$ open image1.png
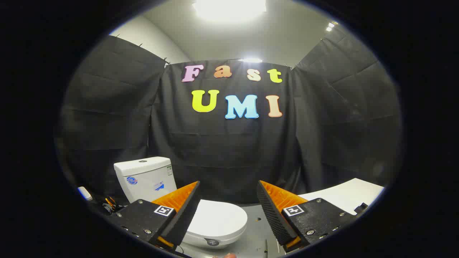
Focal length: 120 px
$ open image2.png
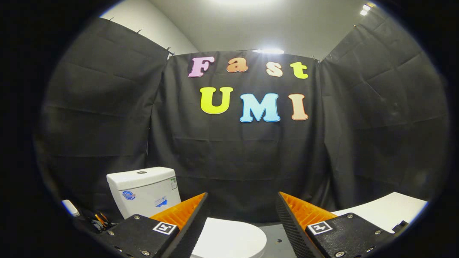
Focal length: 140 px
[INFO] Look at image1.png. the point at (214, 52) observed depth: 7.3 feet
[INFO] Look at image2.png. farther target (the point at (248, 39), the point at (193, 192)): the point at (248, 39)
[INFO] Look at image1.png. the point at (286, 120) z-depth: 4.0 feet
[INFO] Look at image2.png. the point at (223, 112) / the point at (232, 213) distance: 3.6 feet
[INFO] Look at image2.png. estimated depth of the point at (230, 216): 3.5 feet
